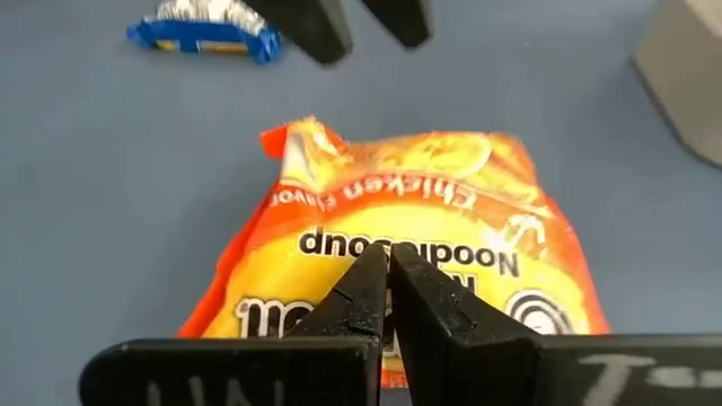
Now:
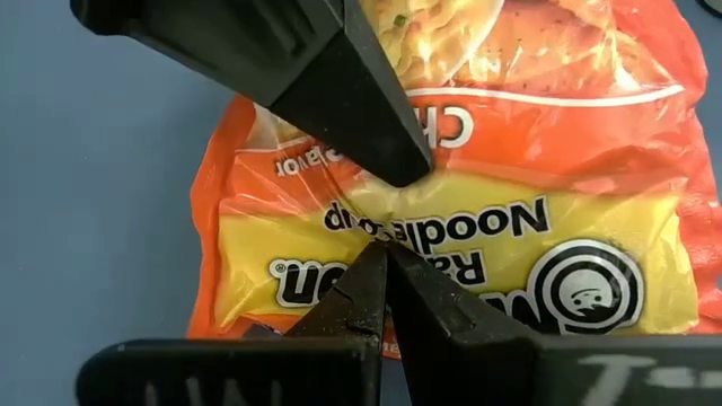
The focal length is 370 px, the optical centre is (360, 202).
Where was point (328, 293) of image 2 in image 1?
on the gripper
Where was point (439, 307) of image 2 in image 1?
on the gripper
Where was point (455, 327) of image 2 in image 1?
on the gripper
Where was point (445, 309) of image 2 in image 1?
on the gripper
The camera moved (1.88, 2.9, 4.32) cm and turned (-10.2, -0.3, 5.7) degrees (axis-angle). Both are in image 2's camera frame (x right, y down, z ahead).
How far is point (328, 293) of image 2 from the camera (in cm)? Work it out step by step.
Same point in image 1: it moves with the camera, so can't triangulate
Depth ≈ 7.4 cm
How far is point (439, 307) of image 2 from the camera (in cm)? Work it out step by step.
Same point in image 1: it moves with the camera, so can't triangulate
Depth ≈ 6.9 cm
